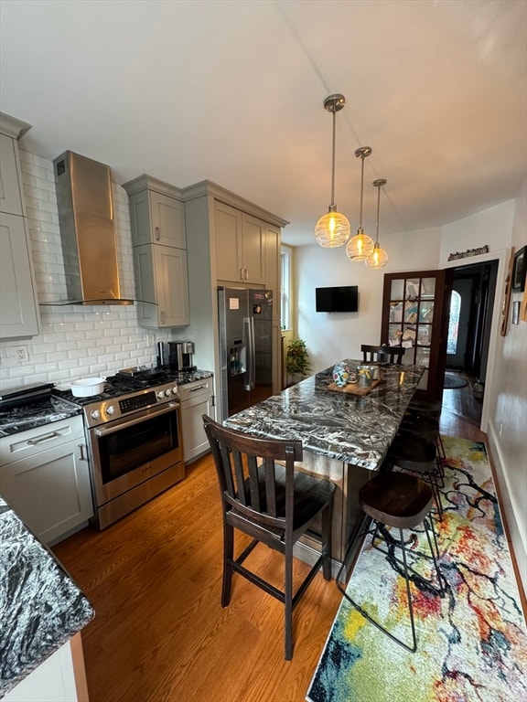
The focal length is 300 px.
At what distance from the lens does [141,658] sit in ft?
4.42

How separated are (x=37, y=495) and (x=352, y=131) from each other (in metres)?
3.07

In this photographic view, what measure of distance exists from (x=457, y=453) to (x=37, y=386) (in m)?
3.87

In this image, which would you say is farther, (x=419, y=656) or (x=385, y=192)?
(x=385, y=192)

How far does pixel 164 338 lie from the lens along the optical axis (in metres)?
3.16

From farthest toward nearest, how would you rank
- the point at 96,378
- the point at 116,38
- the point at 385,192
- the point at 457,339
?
the point at 457,339
the point at 385,192
the point at 96,378
the point at 116,38

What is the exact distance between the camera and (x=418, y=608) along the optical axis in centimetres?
153

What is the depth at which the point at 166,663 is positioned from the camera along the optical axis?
4.36 feet

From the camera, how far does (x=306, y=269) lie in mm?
5602

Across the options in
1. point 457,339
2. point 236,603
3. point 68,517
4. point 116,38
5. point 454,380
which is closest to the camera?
point 116,38

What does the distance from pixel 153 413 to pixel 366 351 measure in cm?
253

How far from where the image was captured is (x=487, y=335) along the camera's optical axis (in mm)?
5715

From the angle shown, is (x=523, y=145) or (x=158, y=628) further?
(x=523, y=145)

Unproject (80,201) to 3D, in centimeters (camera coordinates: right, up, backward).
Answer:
(-139, 114, -225)

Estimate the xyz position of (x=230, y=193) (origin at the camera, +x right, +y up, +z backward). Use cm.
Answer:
(-33, 157, -293)

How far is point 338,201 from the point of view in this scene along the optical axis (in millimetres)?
3270

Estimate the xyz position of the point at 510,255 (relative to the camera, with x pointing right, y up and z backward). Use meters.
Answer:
(2.74, 1.06, -3.28)

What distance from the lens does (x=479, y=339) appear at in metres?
6.48

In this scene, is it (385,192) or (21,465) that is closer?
(21,465)

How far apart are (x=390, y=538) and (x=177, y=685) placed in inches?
54.6

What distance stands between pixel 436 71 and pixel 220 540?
2984 mm

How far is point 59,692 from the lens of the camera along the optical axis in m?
0.66

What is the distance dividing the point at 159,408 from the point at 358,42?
246 cm
